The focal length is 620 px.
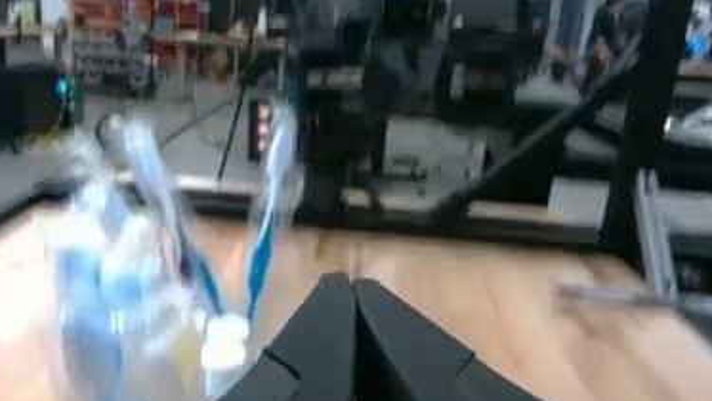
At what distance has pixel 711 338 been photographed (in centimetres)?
44.5

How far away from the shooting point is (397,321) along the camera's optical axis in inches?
3.41

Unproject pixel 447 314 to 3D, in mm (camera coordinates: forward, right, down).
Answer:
(464, 66, 83)

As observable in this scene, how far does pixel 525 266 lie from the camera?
0.538 meters

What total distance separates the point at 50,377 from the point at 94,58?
3.962 m

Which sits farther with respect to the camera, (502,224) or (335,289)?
(502,224)

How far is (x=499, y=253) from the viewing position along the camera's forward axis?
56.0 cm

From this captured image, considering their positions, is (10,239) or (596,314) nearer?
(596,314)

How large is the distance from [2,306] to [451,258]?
14.40 inches

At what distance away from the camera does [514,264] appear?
541 mm

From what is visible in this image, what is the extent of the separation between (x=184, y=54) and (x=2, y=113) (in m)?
1.163

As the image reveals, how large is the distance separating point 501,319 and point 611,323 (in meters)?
0.077

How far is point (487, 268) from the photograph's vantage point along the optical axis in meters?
0.532

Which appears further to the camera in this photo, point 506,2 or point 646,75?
point 646,75

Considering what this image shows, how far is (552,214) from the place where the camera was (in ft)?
2.110

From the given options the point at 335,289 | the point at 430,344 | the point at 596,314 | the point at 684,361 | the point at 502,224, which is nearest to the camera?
the point at 430,344

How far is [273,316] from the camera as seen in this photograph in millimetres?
449

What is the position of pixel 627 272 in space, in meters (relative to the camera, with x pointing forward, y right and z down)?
(0.534, 0.222, 0.059)

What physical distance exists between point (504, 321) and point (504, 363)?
0.052 metres

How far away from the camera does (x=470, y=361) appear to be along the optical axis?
0.247ft

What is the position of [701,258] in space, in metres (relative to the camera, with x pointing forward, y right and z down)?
(0.572, 0.301, 0.051)

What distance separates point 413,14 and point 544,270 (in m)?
0.238

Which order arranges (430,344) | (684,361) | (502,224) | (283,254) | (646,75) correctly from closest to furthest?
1. (430,344)
2. (684,361)
3. (283,254)
4. (502,224)
5. (646,75)
